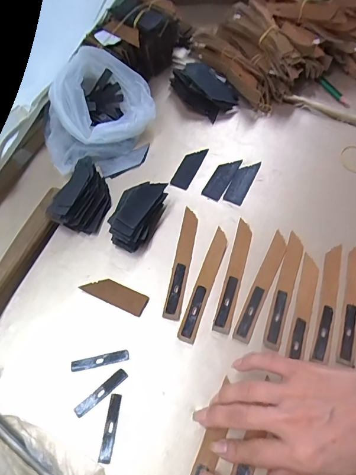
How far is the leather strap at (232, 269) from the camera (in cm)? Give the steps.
Endpoints: (247, 223), (219, 332)
Physical span ≈ 11.6 cm
Apparent span = √((247 - 219)² + (332 - 223)²) = 113 px
Focal length ≈ 360 px
Depth = focal length × physical span / apparent span = 360 × 11.6 / 113 = 37.0 cm
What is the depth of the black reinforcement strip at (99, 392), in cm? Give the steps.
Endpoints: (76, 415), (125, 371)
Physical span ≈ 5.9 cm
Apparent span = √((125 - 76)² + (415 - 371)²) = 66 px
Depth = focal length × physical span / apparent span = 360 × 5.9 / 66 = 32.2 cm
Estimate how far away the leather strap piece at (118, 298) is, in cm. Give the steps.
Endpoints: (80, 285), (141, 314)
Physical span ≈ 6.8 cm
Apparent span = √((141 - 80)² + (314 - 285)²) = 68 px
Depth = focal length × physical span / apparent span = 360 × 6.8 / 68 = 36.0 cm
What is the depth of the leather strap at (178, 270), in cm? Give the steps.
Endpoints: (193, 212), (170, 320)
Physical span ≈ 11.7 cm
Apparent span = √((193 - 170)² + (320 - 212)²) = 110 px
Depth = focal length × physical span / apparent span = 360 × 11.7 / 110 = 38.3 cm
